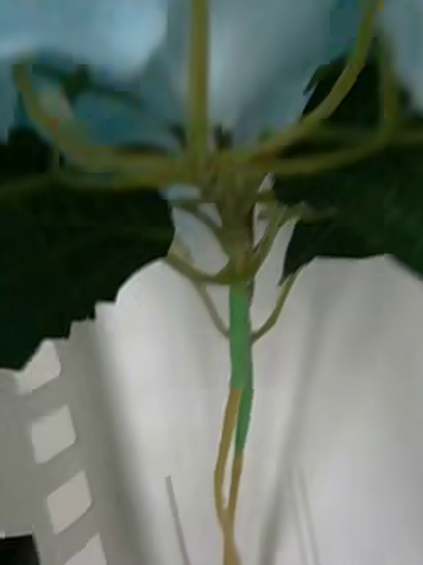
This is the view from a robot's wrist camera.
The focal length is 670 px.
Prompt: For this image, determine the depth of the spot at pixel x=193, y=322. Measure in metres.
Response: 0.244 m

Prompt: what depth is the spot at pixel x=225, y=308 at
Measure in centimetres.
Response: 23.7 cm

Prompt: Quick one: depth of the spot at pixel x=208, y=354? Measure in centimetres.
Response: 24.4 cm

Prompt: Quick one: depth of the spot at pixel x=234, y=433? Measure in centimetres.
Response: 24.6 cm

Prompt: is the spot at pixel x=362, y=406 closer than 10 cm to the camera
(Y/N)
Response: N

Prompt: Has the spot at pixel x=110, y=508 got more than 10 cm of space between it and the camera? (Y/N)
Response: Y

